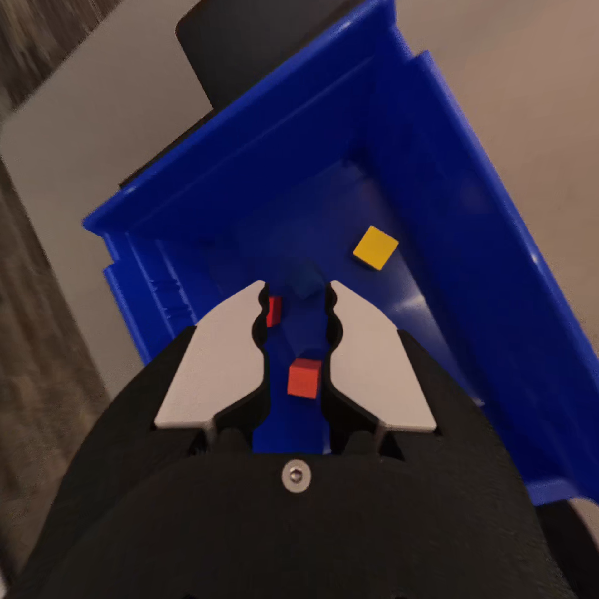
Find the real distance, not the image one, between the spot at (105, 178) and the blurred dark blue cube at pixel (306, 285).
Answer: ~0.267 metres
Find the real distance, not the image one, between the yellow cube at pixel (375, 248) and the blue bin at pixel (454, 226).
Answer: ~0.055 metres
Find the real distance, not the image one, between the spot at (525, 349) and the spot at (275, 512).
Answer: ~0.162 metres
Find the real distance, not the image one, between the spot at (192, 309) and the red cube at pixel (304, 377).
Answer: ~0.110 metres
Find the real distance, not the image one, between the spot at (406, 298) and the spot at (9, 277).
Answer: ~2.039 metres
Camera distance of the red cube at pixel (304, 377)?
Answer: I'd say 0.214 metres.
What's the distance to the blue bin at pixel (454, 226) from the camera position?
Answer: Its depth is about 0.151 metres.
